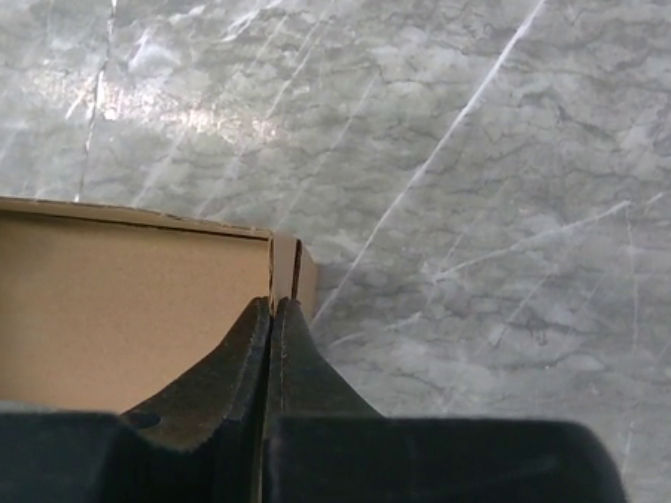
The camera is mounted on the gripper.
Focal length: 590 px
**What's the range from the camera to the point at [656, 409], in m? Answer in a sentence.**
From where the picture was taken, the point at [656, 409] is about 0.278m away.

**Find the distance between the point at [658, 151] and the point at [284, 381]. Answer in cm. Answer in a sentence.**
The point at [284, 381] lies at a distance from the point at [658, 151] of about 24.4cm.

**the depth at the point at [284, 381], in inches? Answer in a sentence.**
The camera sees the point at [284, 381] at a depth of 3.6in.

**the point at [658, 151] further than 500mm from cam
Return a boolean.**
False

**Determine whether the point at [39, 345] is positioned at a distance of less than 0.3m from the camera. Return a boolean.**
True

